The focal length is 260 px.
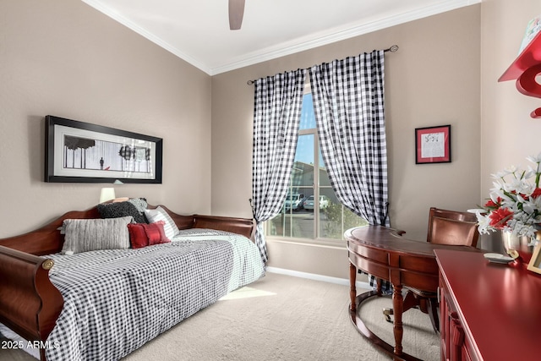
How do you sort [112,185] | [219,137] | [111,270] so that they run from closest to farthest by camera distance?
[111,270] < [112,185] < [219,137]

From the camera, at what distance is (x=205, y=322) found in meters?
2.21

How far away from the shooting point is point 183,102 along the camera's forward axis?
3.56 meters

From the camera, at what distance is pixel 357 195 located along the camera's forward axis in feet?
9.35

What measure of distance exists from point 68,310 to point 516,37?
3.19m

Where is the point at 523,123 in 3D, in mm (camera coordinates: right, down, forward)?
(1543, -350, 1557)

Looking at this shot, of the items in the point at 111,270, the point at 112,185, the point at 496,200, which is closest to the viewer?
the point at 496,200

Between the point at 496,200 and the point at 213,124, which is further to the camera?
the point at 213,124

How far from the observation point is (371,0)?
2547mm

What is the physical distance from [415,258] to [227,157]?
2.88 m

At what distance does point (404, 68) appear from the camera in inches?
108

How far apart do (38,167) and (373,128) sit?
10.4 ft

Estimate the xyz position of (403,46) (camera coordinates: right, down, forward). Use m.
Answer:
(1.43, -1.44, 2.75)

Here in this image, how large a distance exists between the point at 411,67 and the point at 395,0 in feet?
2.18

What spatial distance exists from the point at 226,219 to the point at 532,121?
2.94 m

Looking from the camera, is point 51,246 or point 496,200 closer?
point 496,200

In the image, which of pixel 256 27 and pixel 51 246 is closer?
pixel 51 246

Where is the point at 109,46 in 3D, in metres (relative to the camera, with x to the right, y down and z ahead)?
(-1.69, -1.40, 2.69)

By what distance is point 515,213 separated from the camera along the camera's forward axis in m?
1.03

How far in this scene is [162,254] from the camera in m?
2.16

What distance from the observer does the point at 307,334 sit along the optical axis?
2031 millimetres

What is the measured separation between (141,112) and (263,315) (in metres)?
2.60

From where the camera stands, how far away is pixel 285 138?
332 cm
